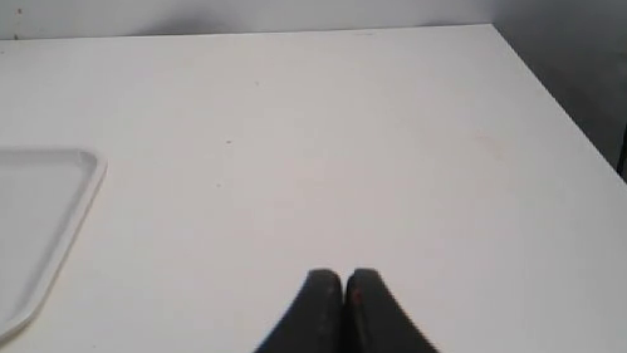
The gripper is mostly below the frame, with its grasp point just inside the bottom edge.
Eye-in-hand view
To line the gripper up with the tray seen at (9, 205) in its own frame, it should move 22.4 centimeters to the left and 9.9 centimeters down.
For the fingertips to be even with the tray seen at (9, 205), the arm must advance 30.3 centimeters.
